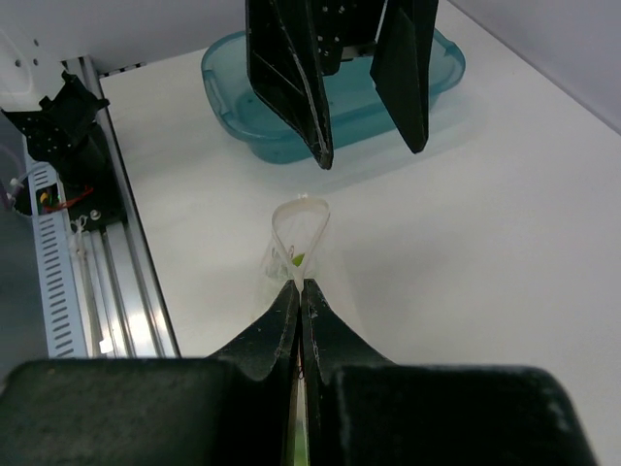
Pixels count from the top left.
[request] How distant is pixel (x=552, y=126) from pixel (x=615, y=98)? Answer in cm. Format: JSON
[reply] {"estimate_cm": 10.7}
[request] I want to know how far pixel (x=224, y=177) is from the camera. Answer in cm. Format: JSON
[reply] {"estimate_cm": 54.5}
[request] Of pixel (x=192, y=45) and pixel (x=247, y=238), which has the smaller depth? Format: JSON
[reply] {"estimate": "pixel (x=247, y=238)"}
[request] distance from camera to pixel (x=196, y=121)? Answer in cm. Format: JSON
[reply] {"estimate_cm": 60.7}
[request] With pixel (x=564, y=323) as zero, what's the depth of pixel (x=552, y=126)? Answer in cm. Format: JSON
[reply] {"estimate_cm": 16.5}
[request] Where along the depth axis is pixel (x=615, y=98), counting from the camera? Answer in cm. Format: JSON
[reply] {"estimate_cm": 58.9}
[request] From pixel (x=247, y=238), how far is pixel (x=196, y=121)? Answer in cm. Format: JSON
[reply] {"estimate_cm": 24.2}
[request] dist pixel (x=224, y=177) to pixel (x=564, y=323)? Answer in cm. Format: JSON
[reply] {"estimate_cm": 46.5}
